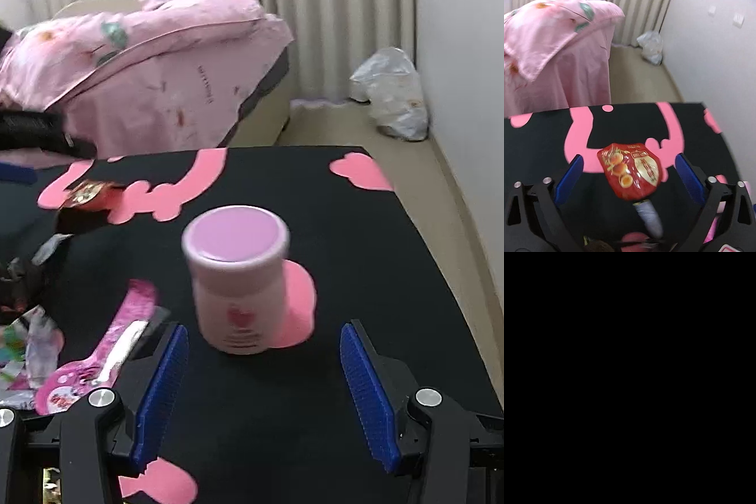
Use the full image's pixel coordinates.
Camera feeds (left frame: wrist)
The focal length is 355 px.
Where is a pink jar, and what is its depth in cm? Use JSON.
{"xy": [237, 280], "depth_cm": 15.4}
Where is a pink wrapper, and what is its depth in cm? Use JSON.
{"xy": [113, 349], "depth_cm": 16.9}
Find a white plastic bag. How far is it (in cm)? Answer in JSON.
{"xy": [394, 92], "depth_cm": 145.0}
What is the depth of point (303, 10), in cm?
171.9
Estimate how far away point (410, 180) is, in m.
1.259
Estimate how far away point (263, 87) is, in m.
1.179
